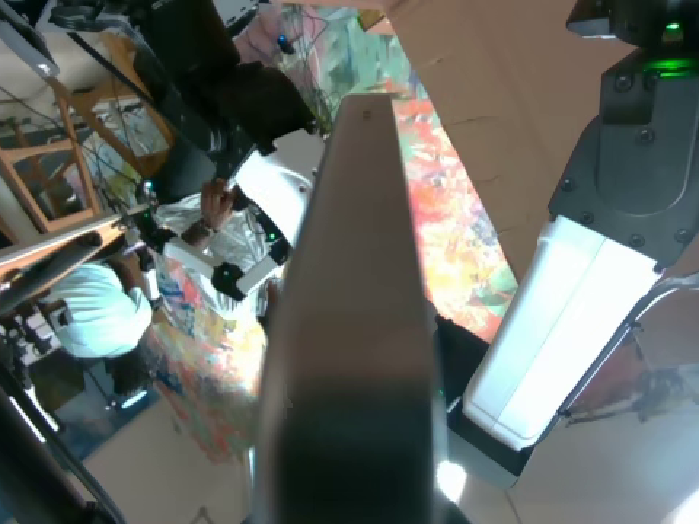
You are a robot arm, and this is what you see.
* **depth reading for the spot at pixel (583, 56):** 2.2 feet
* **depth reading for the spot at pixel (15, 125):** 8.6 feet
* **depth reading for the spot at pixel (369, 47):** 7.4 feet
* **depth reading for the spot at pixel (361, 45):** 7.5 feet
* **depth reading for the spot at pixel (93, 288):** 8.5 feet
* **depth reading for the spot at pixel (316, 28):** 7.6 feet
